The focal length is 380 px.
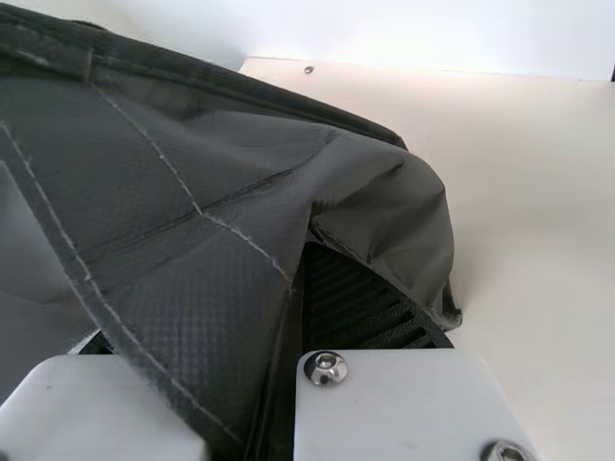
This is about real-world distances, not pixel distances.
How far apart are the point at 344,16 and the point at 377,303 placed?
1.646 ft

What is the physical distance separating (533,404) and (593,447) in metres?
0.043

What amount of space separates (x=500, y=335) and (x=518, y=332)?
0.015 meters

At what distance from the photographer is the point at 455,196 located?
412 mm

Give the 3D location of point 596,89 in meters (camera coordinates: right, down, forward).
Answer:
(0.299, -0.146, 0.388)

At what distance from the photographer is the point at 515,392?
1.035ft

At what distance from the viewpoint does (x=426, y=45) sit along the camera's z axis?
1.532ft

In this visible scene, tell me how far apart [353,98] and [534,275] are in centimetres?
33.3

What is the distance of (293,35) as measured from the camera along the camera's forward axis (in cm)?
57.9

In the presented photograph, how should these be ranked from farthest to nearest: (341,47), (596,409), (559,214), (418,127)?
(341,47) → (418,127) → (559,214) → (596,409)

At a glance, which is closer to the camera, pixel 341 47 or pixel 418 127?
pixel 418 127

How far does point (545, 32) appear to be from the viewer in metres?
0.374

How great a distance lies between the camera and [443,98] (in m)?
0.469

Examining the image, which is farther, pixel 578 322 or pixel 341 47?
pixel 341 47

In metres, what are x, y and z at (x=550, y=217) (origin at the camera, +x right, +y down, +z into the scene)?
(0.232, -0.012, 0.359)

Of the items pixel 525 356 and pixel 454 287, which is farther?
pixel 454 287

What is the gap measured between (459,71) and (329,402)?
508 mm

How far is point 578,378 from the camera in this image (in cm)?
30.0

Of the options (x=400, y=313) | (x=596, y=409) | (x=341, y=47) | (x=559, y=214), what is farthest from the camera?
(x=341, y=47)

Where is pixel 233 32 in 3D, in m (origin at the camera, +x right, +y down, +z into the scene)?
(-0.131, -0.344, 0.652)

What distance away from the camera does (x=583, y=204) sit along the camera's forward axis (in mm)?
350

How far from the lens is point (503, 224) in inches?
14.82

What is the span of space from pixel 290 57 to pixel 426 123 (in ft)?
0.953
